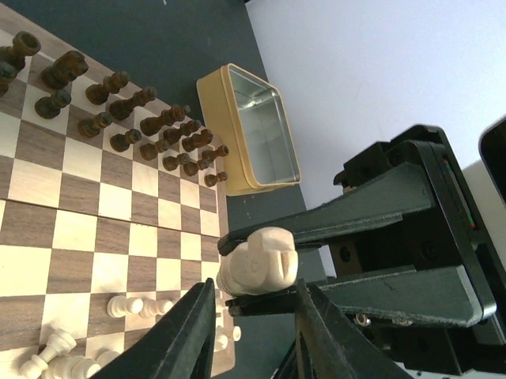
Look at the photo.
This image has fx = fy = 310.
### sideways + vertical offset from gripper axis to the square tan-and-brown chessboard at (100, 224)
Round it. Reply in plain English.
Aligning the claw with the square tan-and-brown chessboard at (100, 224) in gripper coordinates takes 12 cm to the left and 6 cm down.

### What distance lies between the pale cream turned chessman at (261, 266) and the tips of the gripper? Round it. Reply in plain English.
I'd put it at 2 cm.

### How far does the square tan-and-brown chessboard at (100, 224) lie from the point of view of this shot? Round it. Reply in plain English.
About 24 cm from the camera.

